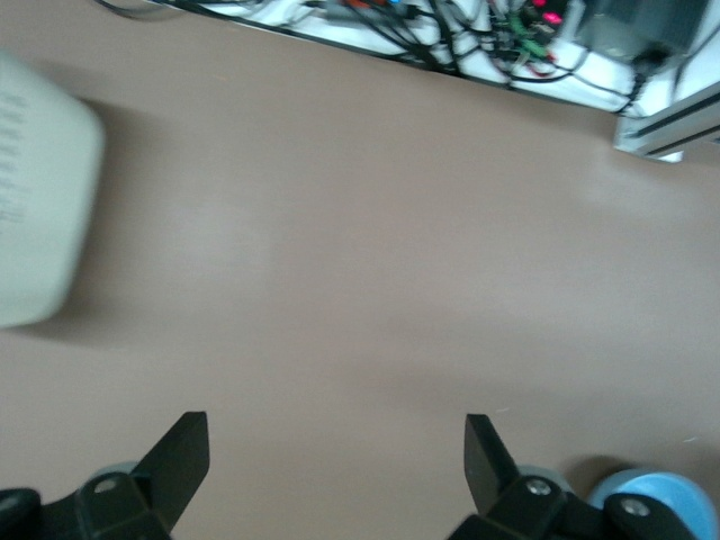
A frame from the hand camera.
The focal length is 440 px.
Query: From the camera, how far is the point at (x=155, y=275)?
Result: 19 inches.
Query: How far away from the viewer does the blue bowl at (x=689, y=502) sit?
Result: 19 inches.
Query: Give the 3D distance separating the point at (x=324, y=95) and the blue bowl at (x=689, y=502).
Result: 24 inches.
Query: how far away is the point at (x=671, y=200) from the camera in this shot
Result: 21 inches.
Query: Is the point at (x=19, y=261) or the point at (x=331, y=190) the nearer one?
Result: The point at (x=19, y=261).
